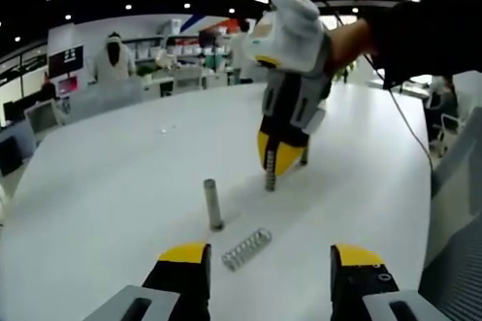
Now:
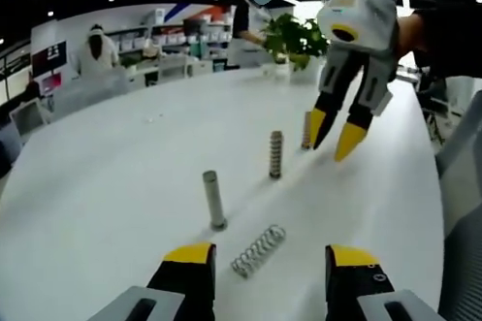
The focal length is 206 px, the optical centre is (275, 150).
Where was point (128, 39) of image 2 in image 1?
[144, 47]
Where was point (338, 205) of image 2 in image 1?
[326, 213]
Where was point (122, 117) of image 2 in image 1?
[136, 125]
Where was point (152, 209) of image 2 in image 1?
[159, 207]
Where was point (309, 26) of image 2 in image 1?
hidden
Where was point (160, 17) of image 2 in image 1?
[176, 28]
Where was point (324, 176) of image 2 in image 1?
[316, 187]
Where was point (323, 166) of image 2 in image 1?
[319, 176]
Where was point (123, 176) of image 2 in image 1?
[135, 177]
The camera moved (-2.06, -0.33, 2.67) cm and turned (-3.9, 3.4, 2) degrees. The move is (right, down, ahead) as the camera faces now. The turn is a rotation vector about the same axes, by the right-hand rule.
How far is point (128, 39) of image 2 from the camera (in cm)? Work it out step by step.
In image 1: (144, 47)
Lens distortion: too large to triangulate
Depth by eye ≈ 328.4 cm
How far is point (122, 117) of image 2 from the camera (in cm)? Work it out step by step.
In image 1: (136, 125)
Lens distortion: too large to triangulate
Depth by eye ≈ 48.0 cm
